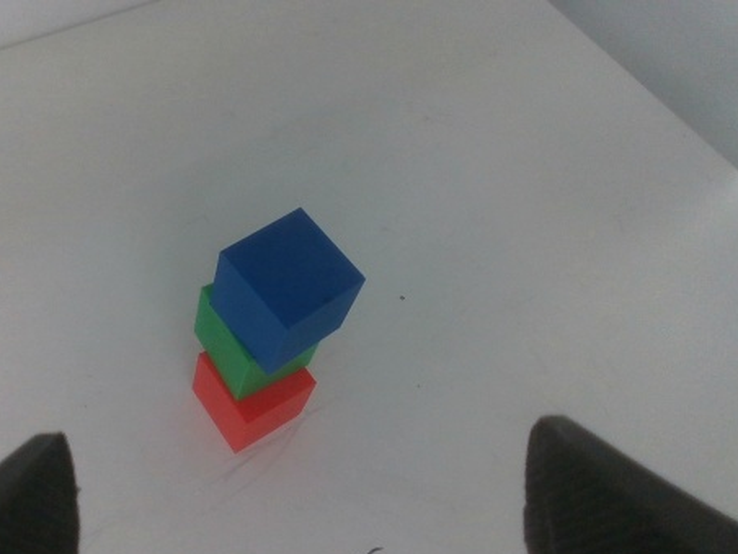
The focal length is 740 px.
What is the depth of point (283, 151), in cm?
60.2
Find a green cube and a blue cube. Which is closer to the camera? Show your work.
Green cube: at (244, 376), depth ~ 38.6 cm
Blue cube: at (288, 280), depth ~ 34.3 cm
Compare the depths: 34.3 < 38.6
Closer: blue cube
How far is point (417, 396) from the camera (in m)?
0.498
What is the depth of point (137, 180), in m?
0.565
